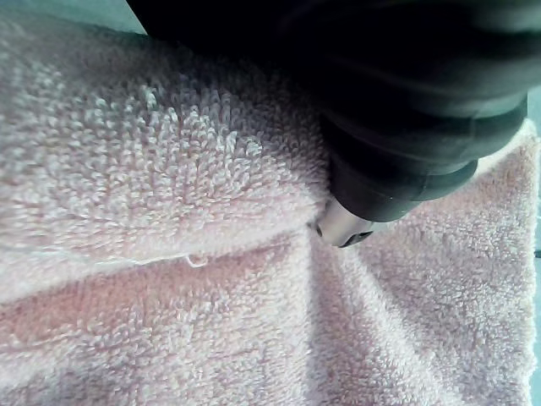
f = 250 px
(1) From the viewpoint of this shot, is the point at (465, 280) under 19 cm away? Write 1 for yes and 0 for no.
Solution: 1
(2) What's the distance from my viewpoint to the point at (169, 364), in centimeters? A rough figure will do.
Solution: 8
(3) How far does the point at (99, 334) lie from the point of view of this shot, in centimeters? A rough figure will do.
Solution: 7
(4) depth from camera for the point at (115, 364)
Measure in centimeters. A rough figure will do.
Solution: 7
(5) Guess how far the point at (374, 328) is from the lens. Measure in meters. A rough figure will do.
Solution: 0.09
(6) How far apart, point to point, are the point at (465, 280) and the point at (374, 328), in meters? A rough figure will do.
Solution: 0.05
